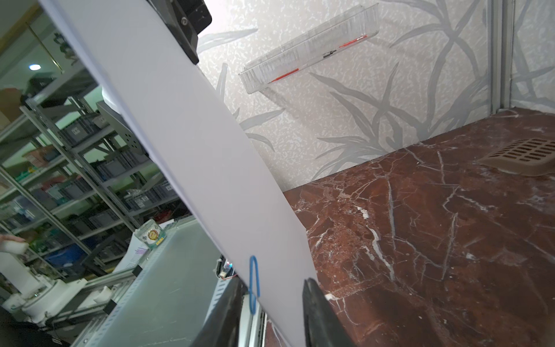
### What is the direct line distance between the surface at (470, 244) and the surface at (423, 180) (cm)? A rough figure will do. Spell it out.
eighteen centimetres

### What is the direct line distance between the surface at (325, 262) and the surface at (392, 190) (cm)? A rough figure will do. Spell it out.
twenty-four centimetres

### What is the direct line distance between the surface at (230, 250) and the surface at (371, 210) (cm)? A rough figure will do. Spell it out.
forty-five centimetres

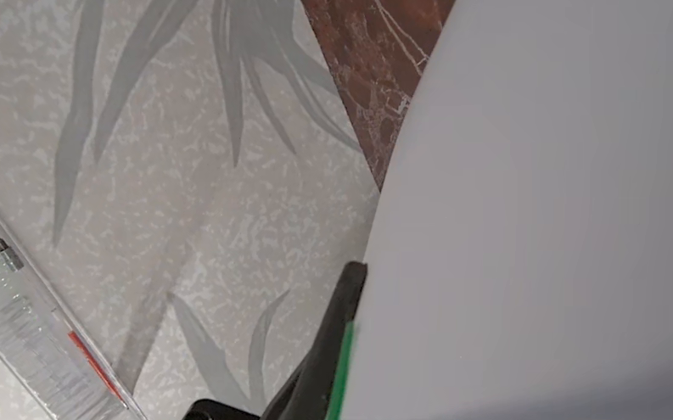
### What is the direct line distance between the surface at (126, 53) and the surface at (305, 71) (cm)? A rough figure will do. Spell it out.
nineteen centimetres

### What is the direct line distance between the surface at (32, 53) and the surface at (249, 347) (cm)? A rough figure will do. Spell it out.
thirty-seven centimetres

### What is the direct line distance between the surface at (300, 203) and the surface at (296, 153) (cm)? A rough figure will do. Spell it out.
six centimetres

